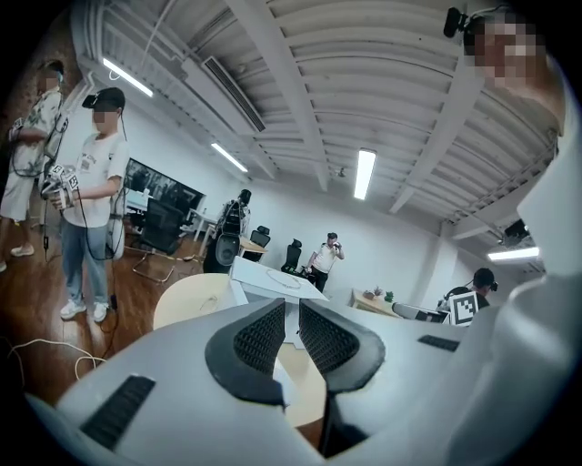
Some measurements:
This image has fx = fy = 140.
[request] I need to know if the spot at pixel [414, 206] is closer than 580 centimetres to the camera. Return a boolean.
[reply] true
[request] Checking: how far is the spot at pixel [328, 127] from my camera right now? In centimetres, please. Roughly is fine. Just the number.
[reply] 181
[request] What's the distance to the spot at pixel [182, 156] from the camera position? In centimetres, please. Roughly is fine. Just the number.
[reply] 279
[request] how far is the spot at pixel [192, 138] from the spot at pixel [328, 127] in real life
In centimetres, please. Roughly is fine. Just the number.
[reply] 322
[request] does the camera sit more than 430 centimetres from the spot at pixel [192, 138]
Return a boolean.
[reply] false
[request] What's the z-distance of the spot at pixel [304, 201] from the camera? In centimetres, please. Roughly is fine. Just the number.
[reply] 357
